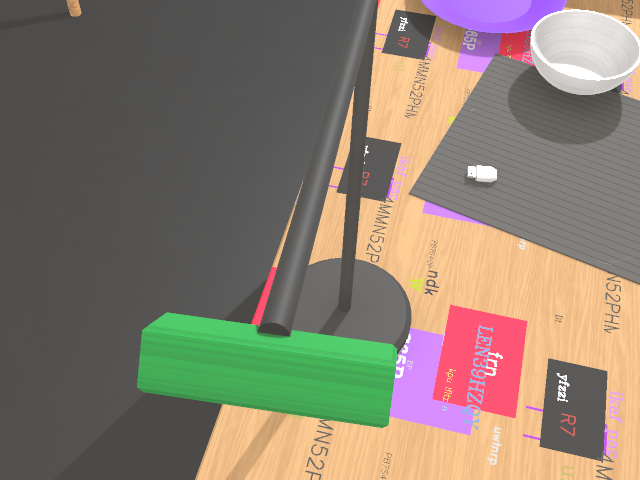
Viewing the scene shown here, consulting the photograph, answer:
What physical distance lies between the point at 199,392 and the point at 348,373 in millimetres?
53

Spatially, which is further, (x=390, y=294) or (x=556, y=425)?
(x=390, y=294)

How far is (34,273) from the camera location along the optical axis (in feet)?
5.348

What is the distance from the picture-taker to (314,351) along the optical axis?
291 millimetres

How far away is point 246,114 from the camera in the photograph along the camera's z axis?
190.8 centimetres

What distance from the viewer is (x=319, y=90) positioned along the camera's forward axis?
6.429 ft

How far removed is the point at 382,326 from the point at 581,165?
0.313 metres

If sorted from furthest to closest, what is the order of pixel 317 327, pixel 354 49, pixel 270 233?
pixel 270 233, pixel 317 327, pixel 354 49

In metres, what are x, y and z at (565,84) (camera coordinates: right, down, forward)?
(0.274, -0.174, 0.936)

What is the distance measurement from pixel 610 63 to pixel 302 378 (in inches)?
32.43

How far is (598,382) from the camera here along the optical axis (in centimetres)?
74.5

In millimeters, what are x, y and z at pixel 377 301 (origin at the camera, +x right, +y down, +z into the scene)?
(53, 57, 774)

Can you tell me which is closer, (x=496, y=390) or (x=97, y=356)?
(x=496, y=390)

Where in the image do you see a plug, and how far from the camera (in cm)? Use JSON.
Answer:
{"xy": [482, 173], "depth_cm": 88.6}

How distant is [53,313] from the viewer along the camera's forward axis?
5.163 ft

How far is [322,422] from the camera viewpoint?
28.30 inches

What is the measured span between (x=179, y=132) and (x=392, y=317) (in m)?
1.210

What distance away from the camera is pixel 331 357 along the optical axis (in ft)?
0.951
